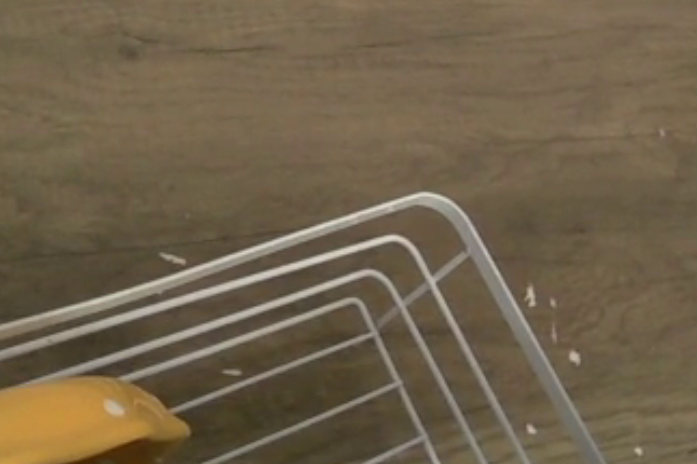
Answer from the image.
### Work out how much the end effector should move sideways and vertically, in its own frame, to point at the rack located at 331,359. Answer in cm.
In the gripper frame, pointing the fingers straight at the rack located at 331,359 calls for a shift of 0.2 centimeters left and 24.6 centimeters down.

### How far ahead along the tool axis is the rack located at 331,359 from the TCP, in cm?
Moving straight along its axis, the tool tip reaches the level of the rack located at 331,359 after 30.1 centimeters.

